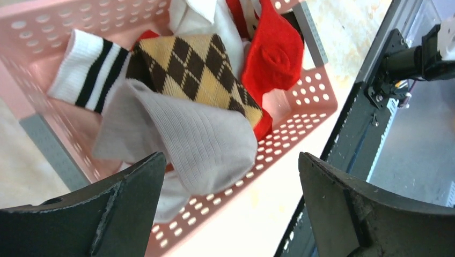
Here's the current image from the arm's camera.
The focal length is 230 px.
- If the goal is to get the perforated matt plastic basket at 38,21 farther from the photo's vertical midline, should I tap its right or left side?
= right
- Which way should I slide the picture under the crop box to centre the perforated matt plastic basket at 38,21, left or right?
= right
